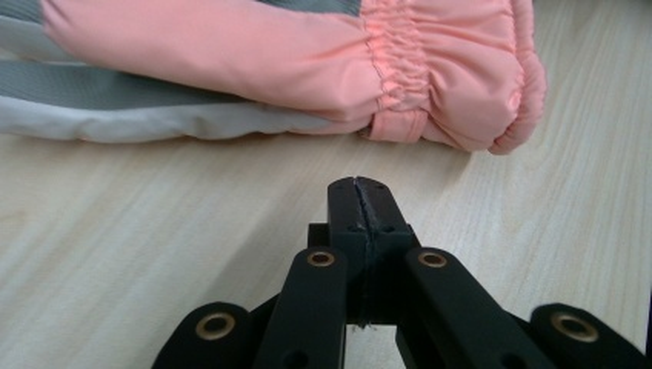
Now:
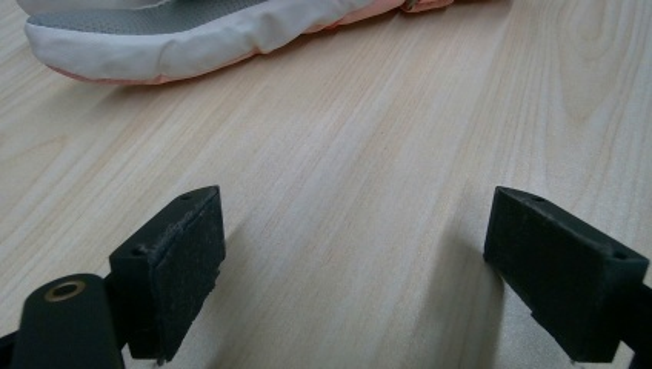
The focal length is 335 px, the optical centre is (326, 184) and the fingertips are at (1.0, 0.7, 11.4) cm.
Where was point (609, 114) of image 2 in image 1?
[535, 227]
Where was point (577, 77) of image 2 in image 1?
[516, 188]
